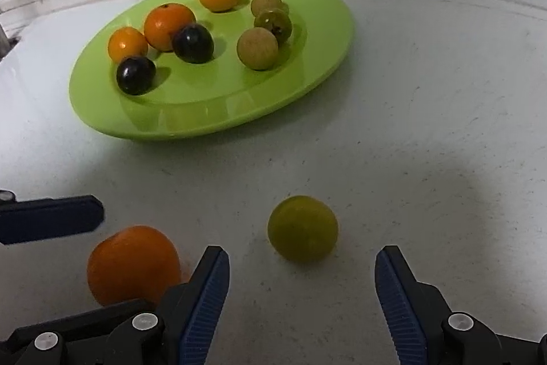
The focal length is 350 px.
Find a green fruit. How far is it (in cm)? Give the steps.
Pixel: (303, 227)
Edge pixels: (269, 216), (336, 243)
Span in the image = √((336 − 269)² + (243 − 216)²) = 72 px
Physical span ≈ 3.0 cm
Distance = focal length × physical span ÷ span in the image = 350 × 3.0 ÷ 72 = 14.6 cm
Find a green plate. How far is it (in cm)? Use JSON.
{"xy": [320, 52], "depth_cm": 22.1}
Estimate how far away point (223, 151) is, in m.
0.194
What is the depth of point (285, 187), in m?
0.176
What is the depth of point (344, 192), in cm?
17.3
